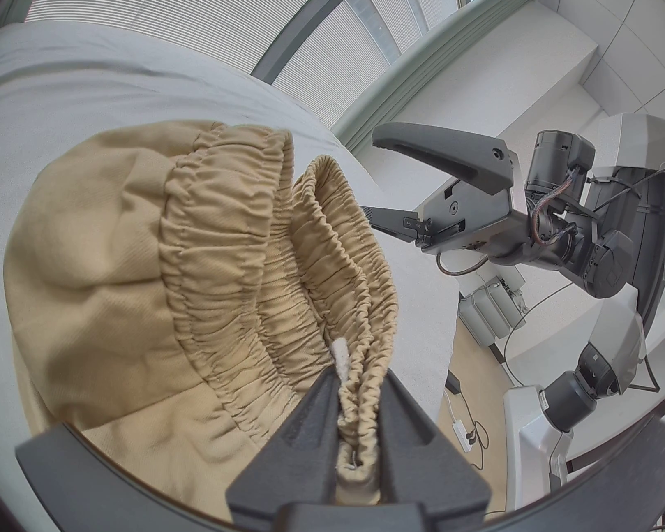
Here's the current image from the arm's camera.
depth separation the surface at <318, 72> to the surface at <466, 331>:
2.5 feet
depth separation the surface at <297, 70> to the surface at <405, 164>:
2.2 feet
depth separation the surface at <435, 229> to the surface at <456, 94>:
3.6 feet
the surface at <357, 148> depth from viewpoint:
5.6 feet
